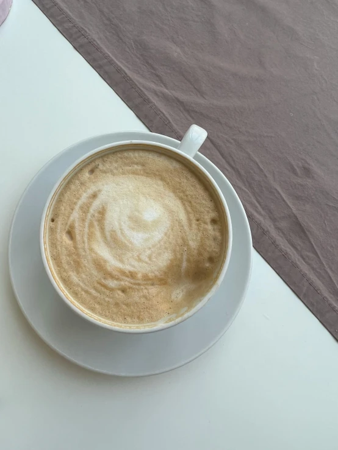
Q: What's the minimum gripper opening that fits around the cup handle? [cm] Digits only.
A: 1.1
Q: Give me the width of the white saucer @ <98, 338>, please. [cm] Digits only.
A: 14.4
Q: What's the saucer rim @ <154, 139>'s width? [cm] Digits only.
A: 15.2
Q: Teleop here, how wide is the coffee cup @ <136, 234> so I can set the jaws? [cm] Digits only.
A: 10.7
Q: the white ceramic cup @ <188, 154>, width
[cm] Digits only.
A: 10.5
